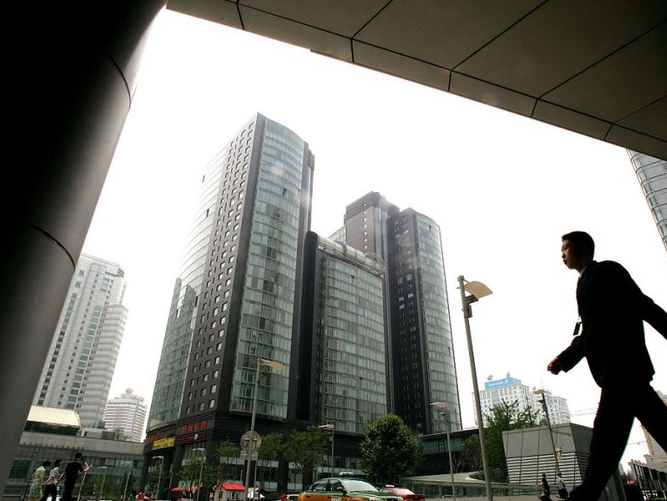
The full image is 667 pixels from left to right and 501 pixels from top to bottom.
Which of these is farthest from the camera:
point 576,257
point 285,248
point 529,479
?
point 285,248

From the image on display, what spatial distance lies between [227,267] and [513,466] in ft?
192

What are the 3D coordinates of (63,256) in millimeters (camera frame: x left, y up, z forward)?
(1471, -32, 2413)

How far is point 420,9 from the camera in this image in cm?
417

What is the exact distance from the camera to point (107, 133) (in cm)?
279

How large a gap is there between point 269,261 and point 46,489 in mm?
63952

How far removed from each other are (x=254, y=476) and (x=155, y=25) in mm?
61782

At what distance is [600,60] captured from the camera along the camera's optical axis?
4.45 meters

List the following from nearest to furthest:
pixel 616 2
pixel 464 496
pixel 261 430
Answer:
pixel 616 2 → pixel 464 496 → pixel 261 430

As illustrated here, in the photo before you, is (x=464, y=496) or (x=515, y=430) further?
(x=464, y=496)

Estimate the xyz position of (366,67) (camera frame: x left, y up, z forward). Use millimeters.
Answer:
(-403, 2167, 5017)

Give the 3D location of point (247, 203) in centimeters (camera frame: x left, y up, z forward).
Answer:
(1505, 821, 7627)

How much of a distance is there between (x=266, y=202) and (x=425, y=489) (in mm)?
57304

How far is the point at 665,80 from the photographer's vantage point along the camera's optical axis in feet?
14.7

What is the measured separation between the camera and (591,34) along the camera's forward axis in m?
4.19

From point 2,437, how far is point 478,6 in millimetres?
4822

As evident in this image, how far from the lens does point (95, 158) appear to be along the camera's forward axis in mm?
2659

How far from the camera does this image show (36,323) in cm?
221

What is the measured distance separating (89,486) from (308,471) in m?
36.5

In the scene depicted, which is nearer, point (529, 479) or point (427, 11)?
point (427, 11)

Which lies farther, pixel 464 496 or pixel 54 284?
pixel 464 496

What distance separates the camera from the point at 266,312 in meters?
69.9

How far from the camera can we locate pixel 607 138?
218 inches
